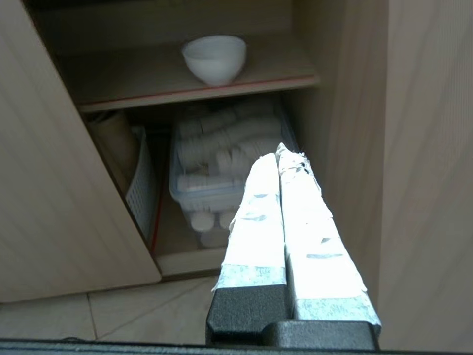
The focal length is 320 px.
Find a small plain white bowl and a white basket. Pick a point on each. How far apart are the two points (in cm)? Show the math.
Small plain white bowl: at (214, 50), depth ≈ 62.2 cm
White basket: at (142, 190), depth ≈ 82.9 cm
Difference in the image plane ≈ 35.3 cm
Depth difference = 82.9 - 62.2 = 20.7 cm
Straight-line distance = √(difference in the image plane² + depth difference²) = √(35.3² + 20.7²) = 40.9 cm
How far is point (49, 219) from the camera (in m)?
0.611
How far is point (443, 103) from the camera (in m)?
0.280
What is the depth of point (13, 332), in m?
0.799
